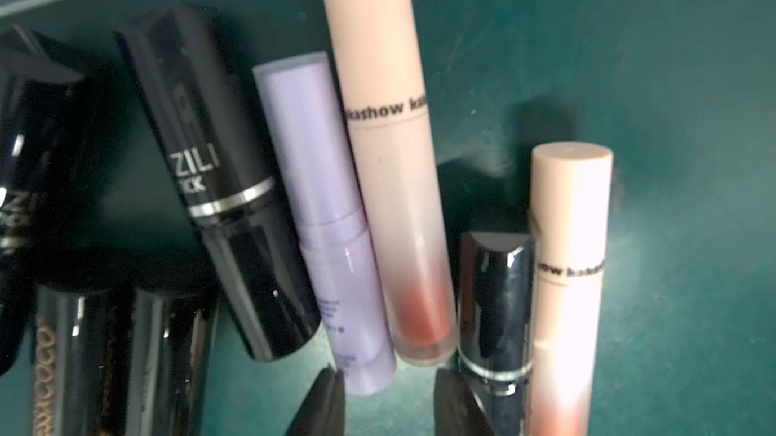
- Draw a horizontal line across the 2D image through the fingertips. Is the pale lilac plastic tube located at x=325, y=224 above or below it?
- In the 2D image, the pale lilac plastic tube located at x=325, y=224 is above the fingertips.
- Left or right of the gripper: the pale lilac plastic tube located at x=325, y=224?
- The answer is left.
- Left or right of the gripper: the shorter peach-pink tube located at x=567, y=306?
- The answer is right.
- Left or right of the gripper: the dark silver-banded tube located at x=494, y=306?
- The answer is right.
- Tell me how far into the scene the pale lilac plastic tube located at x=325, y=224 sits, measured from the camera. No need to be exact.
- Roughly 0.09 m from the viewpoint.
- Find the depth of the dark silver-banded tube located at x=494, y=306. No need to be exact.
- It's about 0.09 m away.
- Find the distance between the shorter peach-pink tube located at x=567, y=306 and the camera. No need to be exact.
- That's 0.10 m.
